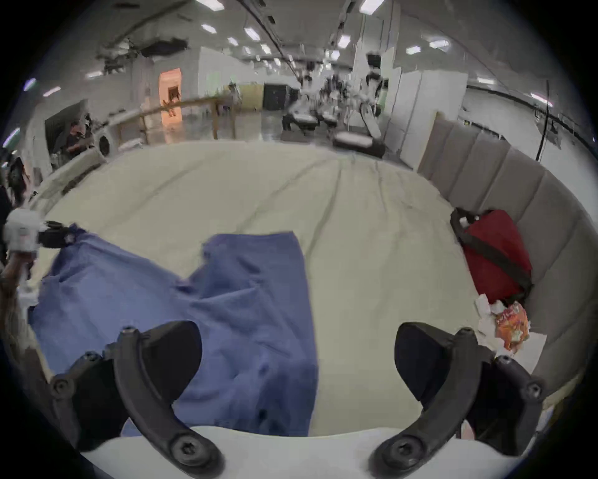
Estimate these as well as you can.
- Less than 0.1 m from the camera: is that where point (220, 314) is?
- No
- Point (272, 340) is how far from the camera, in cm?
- Looking through the camera, point (272, 340) is about 17.1 cm away.
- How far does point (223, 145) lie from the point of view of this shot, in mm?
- The depth of point (223, 145) is 710 mm.
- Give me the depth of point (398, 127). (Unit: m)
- The distance from the camera to point (398, 127) is 2.474 m.
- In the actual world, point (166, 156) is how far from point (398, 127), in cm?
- The straight-line distance between point (166, 156) and point (398, 127) is 349.3 cm.
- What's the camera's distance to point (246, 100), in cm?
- In camera coordinates, point (246, 100) has a depth of 567.8 cm.
